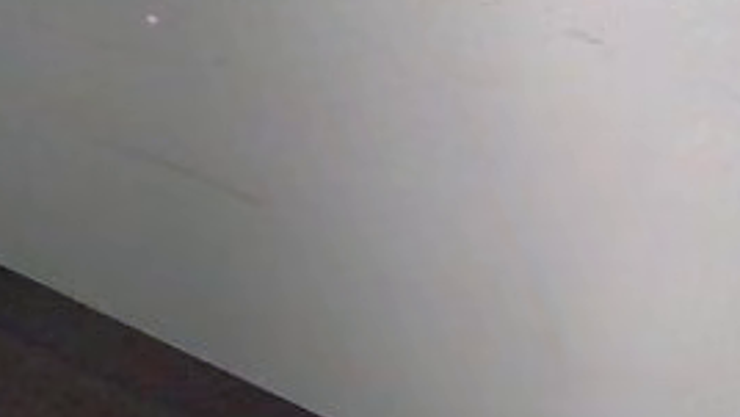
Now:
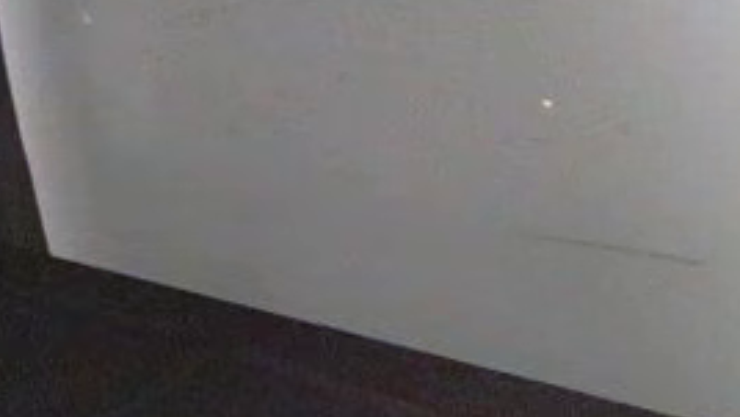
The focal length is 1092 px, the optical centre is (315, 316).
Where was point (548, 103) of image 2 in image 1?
[152, 19]
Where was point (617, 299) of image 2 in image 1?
[181, 222]
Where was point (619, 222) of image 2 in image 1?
[197, 150]
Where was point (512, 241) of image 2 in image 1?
[93, 145]
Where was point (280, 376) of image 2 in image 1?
out of view
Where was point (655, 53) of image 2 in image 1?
out of view
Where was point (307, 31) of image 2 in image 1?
out of view
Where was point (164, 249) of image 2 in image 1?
out of view
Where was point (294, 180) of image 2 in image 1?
out of view
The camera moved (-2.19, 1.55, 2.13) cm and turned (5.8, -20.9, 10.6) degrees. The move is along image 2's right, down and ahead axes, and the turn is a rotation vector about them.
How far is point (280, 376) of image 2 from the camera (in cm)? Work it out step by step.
Match in image 1: out of view, so can't triangulate
Estimated depth ≈ 43.7 cm
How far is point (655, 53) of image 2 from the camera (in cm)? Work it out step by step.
Match in image 1: out of view, so can't triangulate
Estimated depth ≈ 65.3 cm
